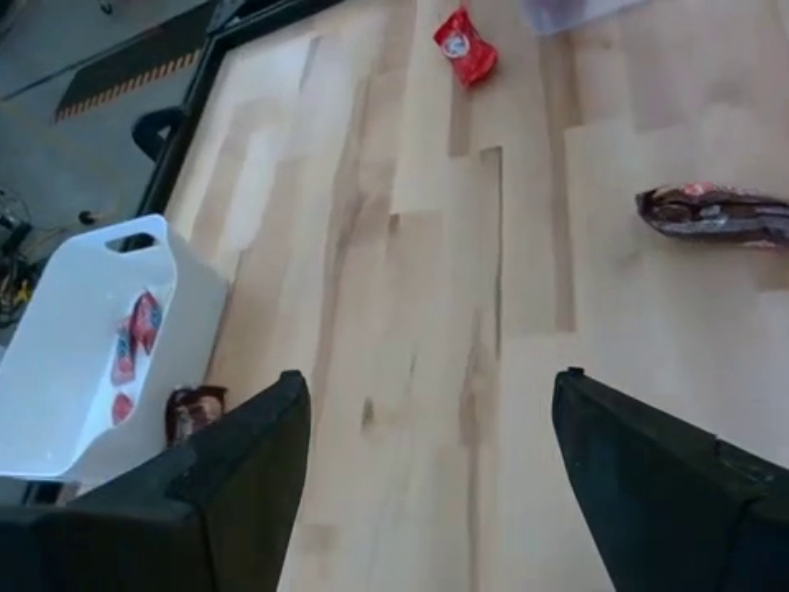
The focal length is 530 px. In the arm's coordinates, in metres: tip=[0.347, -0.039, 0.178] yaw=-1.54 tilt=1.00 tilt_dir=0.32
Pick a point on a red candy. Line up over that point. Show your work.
Red candy: pixel (148, 309)
Spot straight below the gripper: (572, 540)
Gap right in the picture ≈ -0.311 m
Gap up in the picture ≈ 0.203 m
Picture right, in the arm's axes = (cos(yaw), sin(yaw)) = (cos(-1.54), sin(-1.54)) = (0.031, -1.000)
Picture up, in the arm's axes = (-sin(yaw), cos(yaw)) = (1.000, 0.031)
Move = gap right × picture right + gap up × picture up = -0.311 × (0.031, -1.000) + 0.203 × (1.000, 0.031) = (0.193, 0.317) m
Goal = tip + move = (0.347, -0.039) + (0.193, 0.317) = (0.540, 0.278) m
Length of the move = √(0.193² + 0.317²) = 0.371 m
Already lined up (within 0.02 m)? 0.371 ≥ 0.02, so no
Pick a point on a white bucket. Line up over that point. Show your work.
White bucket: pixel (43, 436)
Spot straight below the gripper: (572, 540)
Gap right in the picture ≈ -0.380 m
Gap up in the picture ≈ 0.098 m
Picture right, in the arm's axes = (cos(yaw), sin(yaw)) = (cos(-1.54), sin(-1.54)) = (0.031, -1.000)
Picture up, in the arm's axes = (-sin(yaw), cos(yaw)) = (1.000, 0.031)
Move = gap right × picture right + gap up × picture up = -0.380 × (0.031, -1.000) + 0.098 × (1.000, 0.031) = (0.086, 0.383) m
Goal = tip + move = (0.347, -0.039) + (0.086, 0.383) = (0.433, 0.344) m
Length of the move = √(0.086² + 0.383²) = 0.393 m
Already lined up (within 0.02 m)? 0.393 ≥ 0.02, so no
